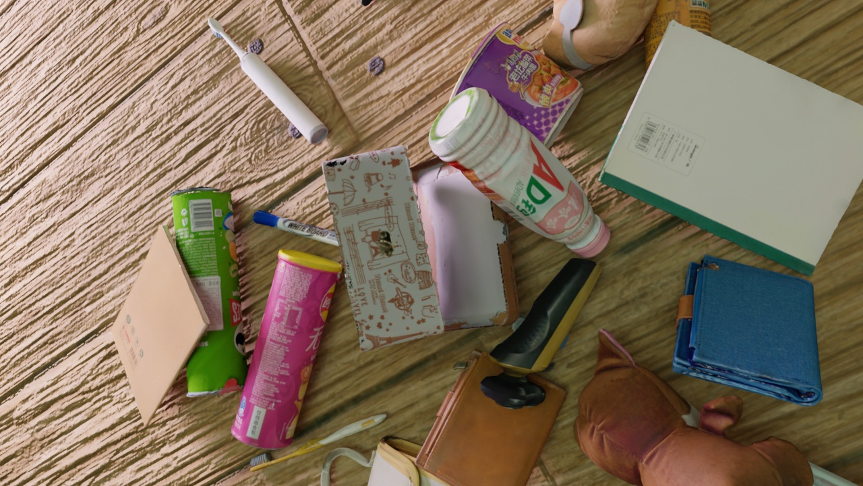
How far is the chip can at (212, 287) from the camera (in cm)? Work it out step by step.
Edges: (201, 186), (217, 393)
Physical size across the view ≈ 24.3 cm
Size in pixels = sqrt((217 - 201)^2 + (393 - 186)^2) = 208 px
Focal length ≈ 620 px
Depth = focal length * physical size / size in pixels = 620 * 24.3 / 208 = 72.4 cm
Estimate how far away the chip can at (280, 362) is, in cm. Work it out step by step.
Edges: (310, 253), (259, 447)
Physical size across the view ≈ 22.3 cm
Size in pixels = sqrt((310 - 259)^2 + (447 - 253)^2) = 201 px
Depth = focal length * physical size / size in pixels = 620 * 22.3 / 201 = 68.8 cm
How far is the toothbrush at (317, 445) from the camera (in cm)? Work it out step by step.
Edges: (250, 465), (386, 417)
Physical size across the view ≈ 16.4 cm
Size in pixels = sqrt((386 - 250)^2 + (465 - 417)^2) = 144 px
Depth = focal length * physical size / size in pixels = 620 * 16.4 / 144 = 70.6 cm
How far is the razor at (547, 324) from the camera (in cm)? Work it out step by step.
Edges: (572, 258), (505, 407)
Physical size across the view ≈ 15.5 cm
Size in pixels = sqrt((572 - 505)^2 + (407 - 258)^2) = 163 px
Depth = focal length * physical size / size in pixels = 620 * 15.5 / 163 = 59.0 cm
